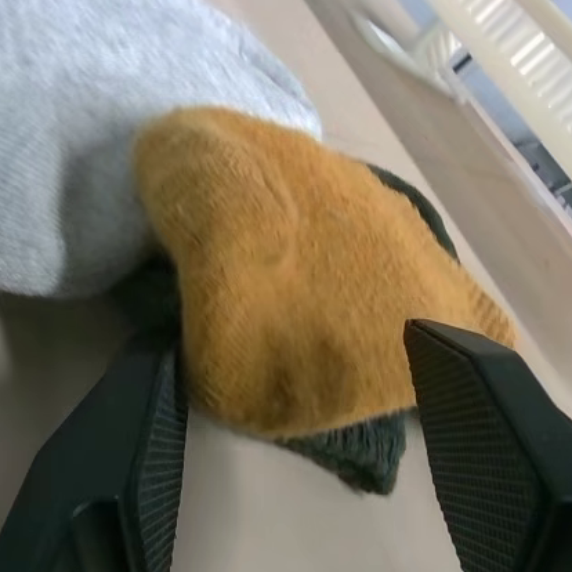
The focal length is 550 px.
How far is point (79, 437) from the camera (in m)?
0.070
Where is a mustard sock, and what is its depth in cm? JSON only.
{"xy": [290, 296], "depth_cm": 10.2}
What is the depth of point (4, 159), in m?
0.093
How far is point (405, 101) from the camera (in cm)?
41.4
